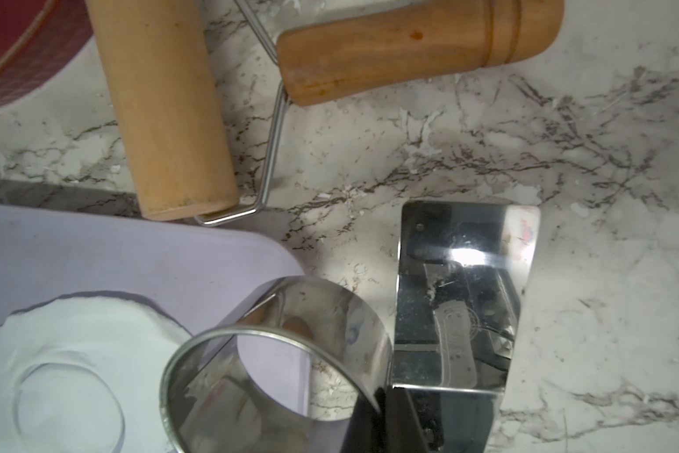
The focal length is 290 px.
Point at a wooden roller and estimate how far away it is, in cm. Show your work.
Location: (470, 29)
Edge pixels: (280, 71), (564, 8)
Apparent size = √((564 − 280)² + (71 − 8)²) = 291 px
True size ≈ 11.2 cm
Distance from the camera = focal length × true size ÷ apparent size = 290 × 11.2 ÷ 291 = 11.2 cm
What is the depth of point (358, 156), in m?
0.15
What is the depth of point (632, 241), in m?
0.15
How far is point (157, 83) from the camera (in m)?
0.12
